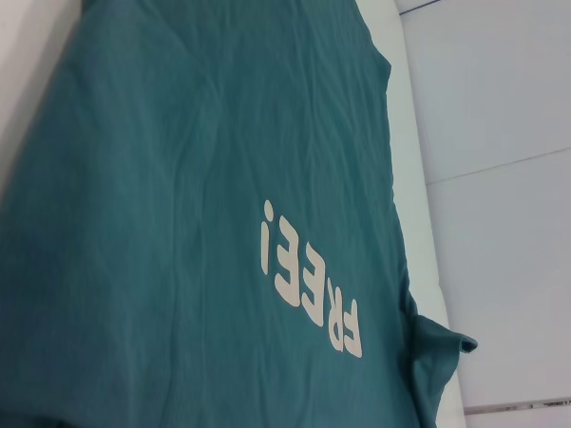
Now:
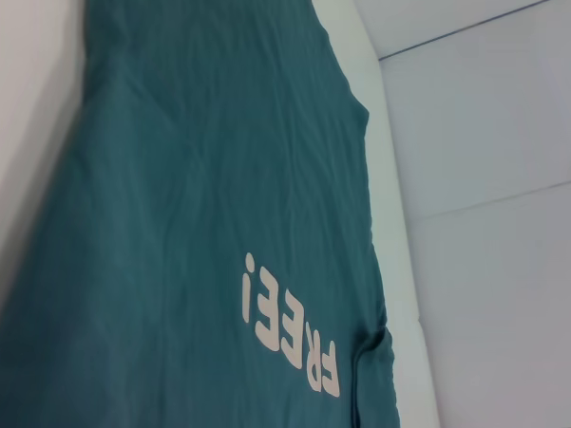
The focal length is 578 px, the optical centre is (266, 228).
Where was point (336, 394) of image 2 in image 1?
[359, 354]
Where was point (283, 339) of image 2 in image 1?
[304, 294]
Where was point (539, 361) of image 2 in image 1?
[564, 326]
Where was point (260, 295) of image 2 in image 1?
[280, 246]
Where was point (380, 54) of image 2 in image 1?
[401, 8]
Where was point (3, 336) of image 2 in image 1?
out of view
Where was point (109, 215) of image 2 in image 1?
[112, 138]
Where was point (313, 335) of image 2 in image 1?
[334, 292]
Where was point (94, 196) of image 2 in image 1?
[94, 115]
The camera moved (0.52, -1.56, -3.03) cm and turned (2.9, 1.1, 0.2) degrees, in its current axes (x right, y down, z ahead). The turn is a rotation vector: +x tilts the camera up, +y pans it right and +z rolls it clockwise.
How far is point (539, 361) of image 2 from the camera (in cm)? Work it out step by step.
In image 1: (564, 326)
Lens distortion: small
With the camera's turn undone = (564, 326) rotated by (-2.9, -1.1, -0.2) degrees = (553, 354)
Disparity in x = 553 - 539 = 14 px
Pixels from centre = 553 - 266 = 287 px
Depth = (focal length × move right - pixels from centre × move ahead) / disparity = (578 × 0.52 - 287 × (-3.03)) / 14 = (300.56 - (-869.61)) / 14 = 1170.17 / 14 = 83.6 cm
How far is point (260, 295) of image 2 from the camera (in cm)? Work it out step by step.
In image 1: (280, 246)
Lens distortion: small
With the camera's turn undone = (280, 246) rotated by (-2.9, -1.1, -0.2) degrees = (269, 275)
Disparity in y = 275 - 295 = -20 px
Pixels from centre = 275 - 228 = 47 px
Depth = (focal length × move down - pixels from centre × move ahead) / disparity = (578 × (-1.56) - 47 × (-3.03)) / (-20) = (-901.68 - (-142.41)) / (-20) = -759.27 / (-20) = 38.0 cm
